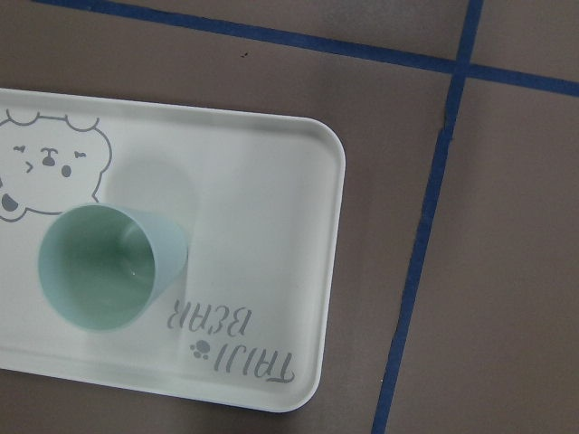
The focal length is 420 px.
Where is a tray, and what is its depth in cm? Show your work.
Position in the image: (261, 227)
Opposite edges: (147, 391), (175, 106)
Size in the image = sqrt((175 - 147)^2 + (391 - 106)^2) = 286 px
True size: about 22.3 cm
Depth = focal length * true size / size in the image = 420 * 22.3 / 286 = 32.7 cm
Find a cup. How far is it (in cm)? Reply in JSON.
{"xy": [109, 267], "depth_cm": 31.0}
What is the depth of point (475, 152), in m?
0.305
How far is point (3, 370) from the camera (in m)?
0.344
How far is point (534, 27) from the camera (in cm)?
29.8
